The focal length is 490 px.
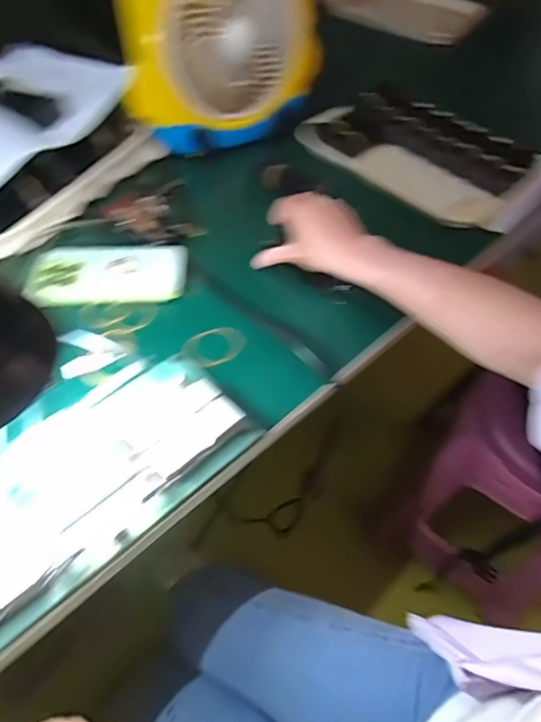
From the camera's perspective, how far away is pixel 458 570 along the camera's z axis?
3.053 ft

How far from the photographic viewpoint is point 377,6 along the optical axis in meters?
1.238

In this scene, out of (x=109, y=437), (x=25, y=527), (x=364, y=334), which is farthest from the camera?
(x=364, y=334)

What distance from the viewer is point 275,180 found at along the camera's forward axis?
61.8 centimetres

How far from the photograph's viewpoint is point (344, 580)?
101.9 centimetres

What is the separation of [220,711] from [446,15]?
1.408 metres

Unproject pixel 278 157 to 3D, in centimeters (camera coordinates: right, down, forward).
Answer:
(1.1, -29.6, 70.7)

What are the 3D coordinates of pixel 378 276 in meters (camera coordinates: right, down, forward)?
(0.103, -0.080, 0.463)

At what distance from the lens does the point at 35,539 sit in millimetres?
360

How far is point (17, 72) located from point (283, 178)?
0.375 meters

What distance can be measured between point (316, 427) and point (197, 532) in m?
0.336

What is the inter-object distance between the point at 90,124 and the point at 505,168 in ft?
1.727

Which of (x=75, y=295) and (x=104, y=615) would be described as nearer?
(x=75, y=295)

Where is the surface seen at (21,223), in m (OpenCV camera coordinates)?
(-0.278, -0.154, 0.543)

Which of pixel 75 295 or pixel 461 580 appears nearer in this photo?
pixel 75 295

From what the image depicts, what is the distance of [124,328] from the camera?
1.644 feet

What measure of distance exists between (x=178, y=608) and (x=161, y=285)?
38.4cm

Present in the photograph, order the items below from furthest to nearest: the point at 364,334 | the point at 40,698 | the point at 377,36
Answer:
the point at 377,36, the point at 40,698, the point at 364,334

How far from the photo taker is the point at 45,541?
14.15 inches

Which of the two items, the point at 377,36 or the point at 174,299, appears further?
the point at 377,36

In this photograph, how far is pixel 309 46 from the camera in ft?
2.168

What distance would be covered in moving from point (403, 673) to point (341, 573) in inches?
21.14

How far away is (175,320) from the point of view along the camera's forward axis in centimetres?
51.3
